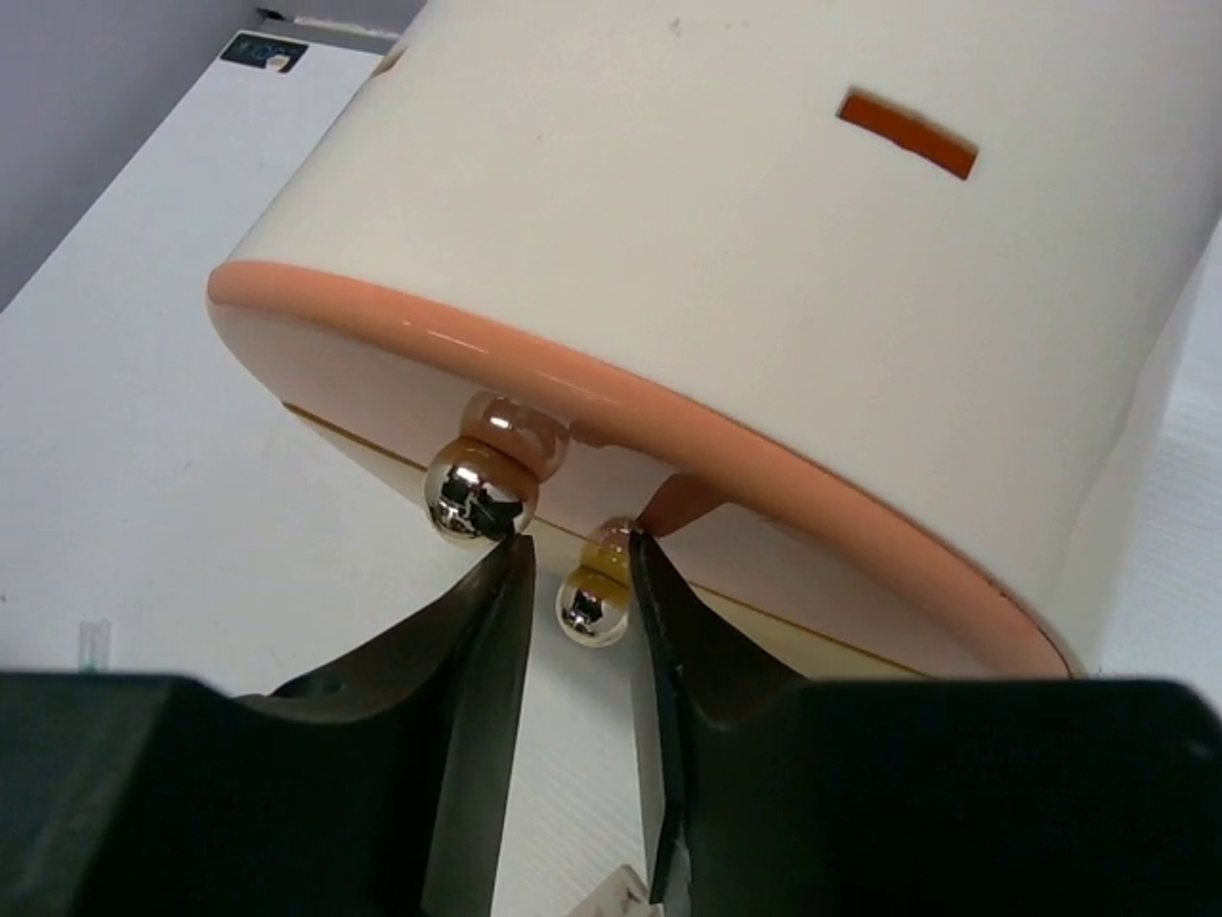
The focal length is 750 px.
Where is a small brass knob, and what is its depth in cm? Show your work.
Pixel: (482, 497)
Edge pixels: (430, 465), (524, 528)
Size in pixels = √((524 − 430)² + (528 − 465)²) = 113 px
Actual size ≈ 2.1 cm
Distance = focal length × actual size / size in pixels = 750 × 2.1 / 113 = 13.9 cm
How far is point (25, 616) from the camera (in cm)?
48.0
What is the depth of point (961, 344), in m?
0.107
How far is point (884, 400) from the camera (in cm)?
10.3
